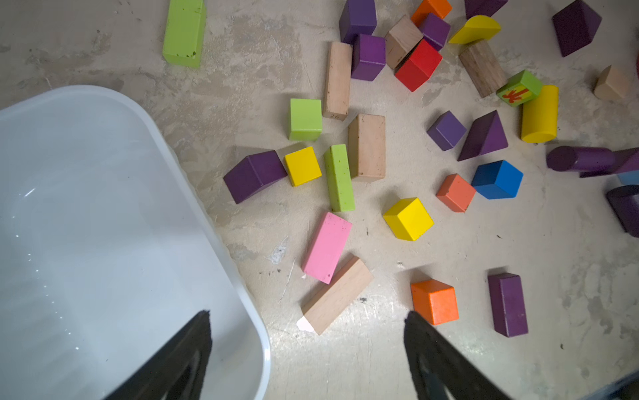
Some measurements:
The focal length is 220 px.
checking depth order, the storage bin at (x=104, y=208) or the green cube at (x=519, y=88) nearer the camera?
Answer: The storage bin.
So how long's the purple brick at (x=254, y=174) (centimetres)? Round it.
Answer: 6cm.
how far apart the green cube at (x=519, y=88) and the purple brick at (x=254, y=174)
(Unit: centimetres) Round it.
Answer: 32cm.
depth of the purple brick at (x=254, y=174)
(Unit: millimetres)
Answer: 196mm.
